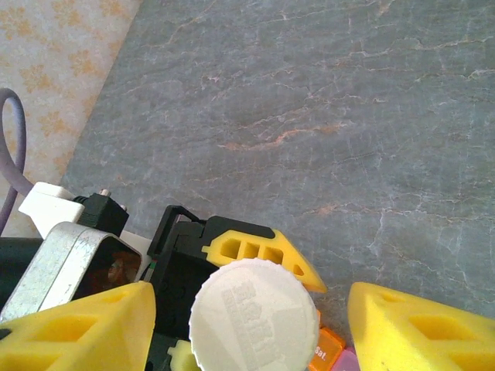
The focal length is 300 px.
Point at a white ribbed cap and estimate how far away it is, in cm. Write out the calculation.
Location: (253, 322)
Endpoints: (191, 314), (316, 314)
Size in pixels = 316 - 191 = 125 px
Real size ≈ 4.0 cm
Depth = focal length × real size / size in pixels = 300 × 4.0 / 125 = 9.6 cm
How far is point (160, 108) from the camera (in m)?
0.530
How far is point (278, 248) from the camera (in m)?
0.159
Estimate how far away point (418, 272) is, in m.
0.291
